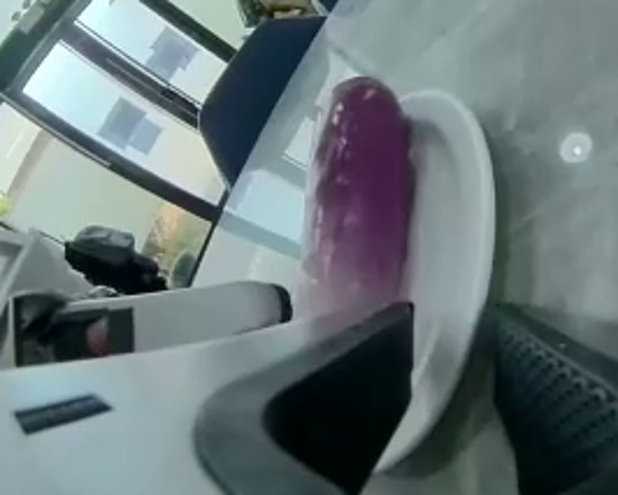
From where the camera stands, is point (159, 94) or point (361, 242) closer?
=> point (361, 242)
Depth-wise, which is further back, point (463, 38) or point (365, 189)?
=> point (463, 38)
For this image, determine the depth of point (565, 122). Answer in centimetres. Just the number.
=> 9.9
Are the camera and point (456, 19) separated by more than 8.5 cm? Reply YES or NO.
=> YES
